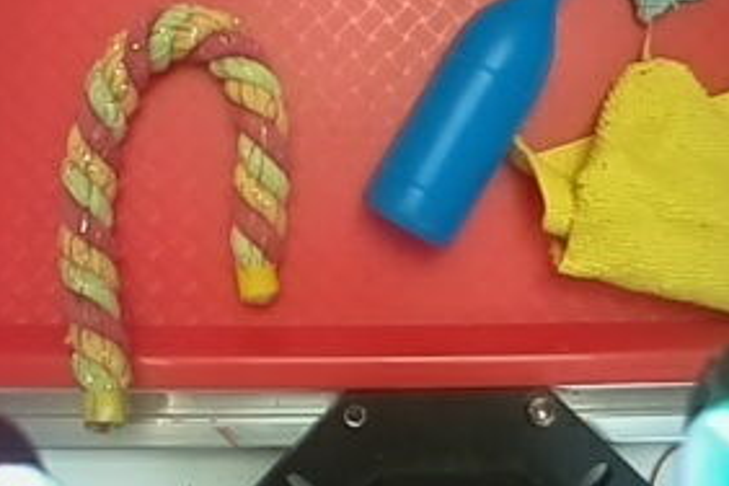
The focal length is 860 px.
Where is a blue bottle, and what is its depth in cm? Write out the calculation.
Position in the image: (479, 89)
Edge pixels: (447, 54), (534, 105)
Size in the image = sqrt((534 - 447)**2 + (105 - 54)**2) = 101 px
Actual size ~ 3.1 cm
Depth = focal length * actual size / size in the image = 860 * 3.1 / 101 = 26.4 cm
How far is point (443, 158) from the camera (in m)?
0.256
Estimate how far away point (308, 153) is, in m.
0.281
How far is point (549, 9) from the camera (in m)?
0.262
